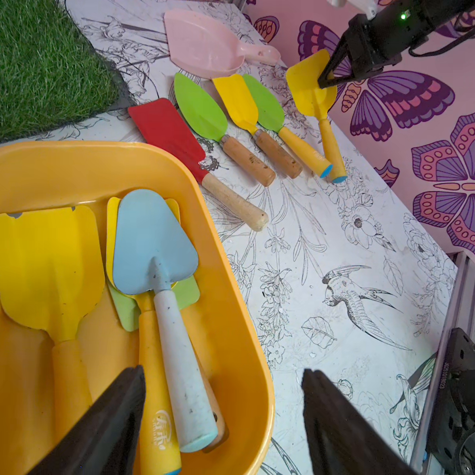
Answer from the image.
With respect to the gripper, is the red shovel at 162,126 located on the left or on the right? Should be left.
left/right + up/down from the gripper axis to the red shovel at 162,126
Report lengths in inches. You'd move 2.9 inches to the left and 2.0 inches up.
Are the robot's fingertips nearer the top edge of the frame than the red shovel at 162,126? No.
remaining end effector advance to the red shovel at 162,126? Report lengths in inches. That'd be 10.8 inches.
